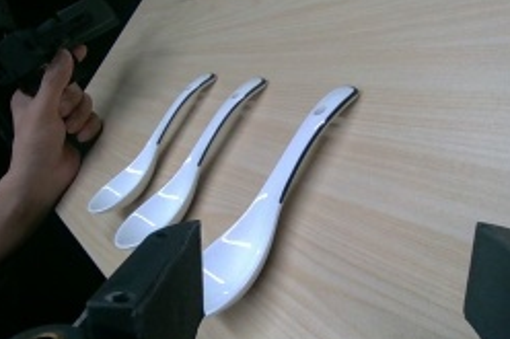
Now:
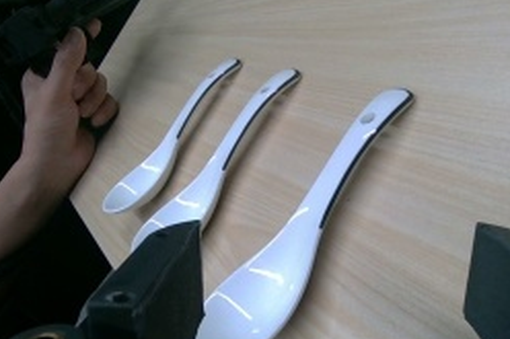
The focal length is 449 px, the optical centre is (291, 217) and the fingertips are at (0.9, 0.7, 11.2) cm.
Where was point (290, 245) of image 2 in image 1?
[255, 222]
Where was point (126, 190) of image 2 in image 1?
[110, 192]
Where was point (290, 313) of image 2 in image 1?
[255, 276]
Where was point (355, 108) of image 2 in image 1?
[310, 105]
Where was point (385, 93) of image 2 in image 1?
[334, 90]
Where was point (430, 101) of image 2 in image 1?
[374, 95]
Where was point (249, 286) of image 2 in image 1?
[222, 256]
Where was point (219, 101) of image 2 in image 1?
[195, 111]
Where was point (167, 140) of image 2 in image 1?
[148, 147]
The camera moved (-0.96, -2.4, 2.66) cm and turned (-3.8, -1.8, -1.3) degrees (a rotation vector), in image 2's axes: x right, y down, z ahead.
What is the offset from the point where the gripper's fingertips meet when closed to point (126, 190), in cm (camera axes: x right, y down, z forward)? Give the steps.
Match in image 1: (110, 192)
Lens distortion: small
Without the rotation = (110, 192) rotated by (3.8, 1.8, 1.3) degrees = (126, 159)
Disparity in y = 159 - 190 = -31 px
Pixels from centre = 159 - 217 = -58 px
Depth = (focal length * move down - pixels from centre * move ahead) / disparity = (449 * (-2.4) - (-58) * 2.66) / (-31) = (-1077.6 - (-154.28)) / (-31) = -923.32 / (-31) = 29.8 cm
Right of the camera = (x - centre x) * depth / focal length = (126 - 291) * 29.8 / 449 = -11.0 cm
Down from the camera = (y - centre y) * depth / focal length = (190 - 217) * 29.8 / 449 = -1.8 cm
Offset = (right, down, depth) - fingertips = (-11.0, -1.8, 29.8) - (0.9, 0.7, 11.2) = (-11.9, -2.5, 18.6) cm
Between the fingers? no
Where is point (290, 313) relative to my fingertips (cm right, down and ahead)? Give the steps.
Match in image 1: (255, 276)
Lens distortion: small
Without the rotation = (255, 276) rotated by (3.8, 1.8, 1.3) degrees = (268, 245)
Disparity in y = 245 - 313 = -68 px
Pixels from centre = 245 - 217 = 28 px
Depth = (focal length * move down - pixels from centre * move ahead) / disparity = (449 * (-2.4) - 28 * 2.66) / (-68) = (-1077.6 - 74.48) / (-68) = -1152.08 / (-68) = 16.9 cm
Right of the camera = (x - centre x) * depth / focal length = (290 - 291) * 16.9 / 449 = 0.0 cm
Down from the camera = (y - centre y) * depth / focal length = (313 - 217) * 16.9 / 449 = 3.6 cm
Offset = (right, down, depth) - fingertips = (0.0, 3.6, 16.9) - (0.9, 0.7, 11.2) = (-0.9, 2.9, 5.7) cm
Between the fingers? no
